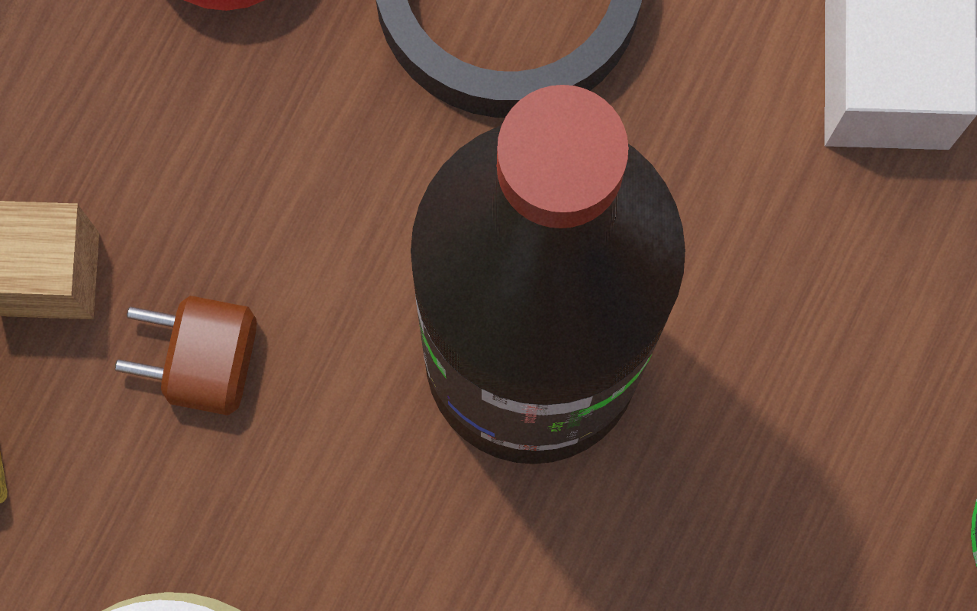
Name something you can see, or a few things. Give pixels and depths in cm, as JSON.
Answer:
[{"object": "bottle", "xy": [544, 277], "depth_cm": 60.1}, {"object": "block", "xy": [47, 260], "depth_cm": 79.2}]

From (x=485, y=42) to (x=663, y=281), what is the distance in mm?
240

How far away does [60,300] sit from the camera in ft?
2.63

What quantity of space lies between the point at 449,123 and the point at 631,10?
3.03 inches

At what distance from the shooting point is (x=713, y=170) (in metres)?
0.85

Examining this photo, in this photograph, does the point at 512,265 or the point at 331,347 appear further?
the point at 331,347

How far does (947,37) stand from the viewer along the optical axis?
80.4 centimetres

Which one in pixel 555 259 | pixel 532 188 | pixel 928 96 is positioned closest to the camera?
pixel 532 188

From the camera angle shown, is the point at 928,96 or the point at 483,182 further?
the point at 928,96

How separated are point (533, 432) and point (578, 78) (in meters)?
0.15

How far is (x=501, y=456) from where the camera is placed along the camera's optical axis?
2.691 feet

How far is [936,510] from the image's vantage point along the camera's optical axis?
825mm

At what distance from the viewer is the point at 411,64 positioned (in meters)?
0.83

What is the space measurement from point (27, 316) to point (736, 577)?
26.7cm

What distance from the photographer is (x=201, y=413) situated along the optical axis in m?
0.83

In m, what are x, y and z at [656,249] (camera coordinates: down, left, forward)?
(-0.015, -0.045, 0.629)

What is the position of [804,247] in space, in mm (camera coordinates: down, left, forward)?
(-21, -113, 842)

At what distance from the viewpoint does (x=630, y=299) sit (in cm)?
62.5
